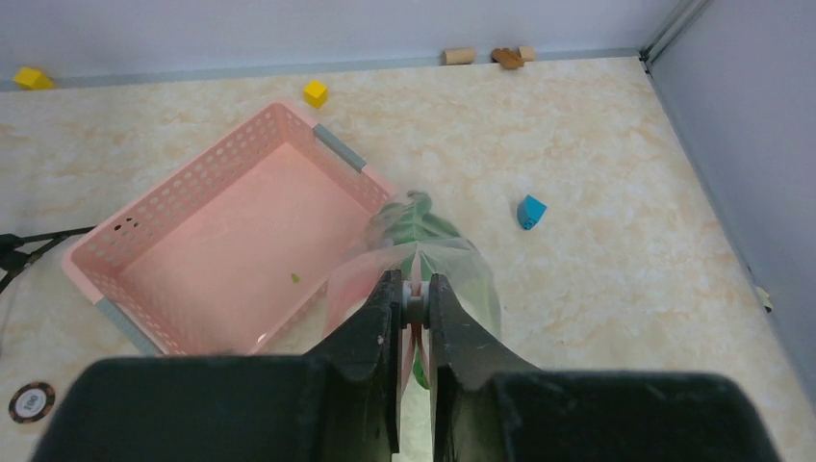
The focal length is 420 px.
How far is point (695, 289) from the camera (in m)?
0.59
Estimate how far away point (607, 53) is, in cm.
75.6
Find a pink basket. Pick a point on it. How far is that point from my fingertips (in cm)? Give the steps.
Where the fingertips would meet: at (414, 285), depth ~ 14.9 cm
Pink basket: at (202, 267), depth ~ 50.1 cm
Forward = object depth - fingertip depth = 50.1 - 14.9 = 35.2 cm
Right of the fingertips ~ -25.7 cm
Down from the fingertips ~ 2.4 cm
Straight-line distance = sqrt(forward**2 + right**2 + down**2) = sqrt(35.2**2 + (-25.7)**2 + 2.4**2) = 43.6 cm
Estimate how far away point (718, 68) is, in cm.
66.8
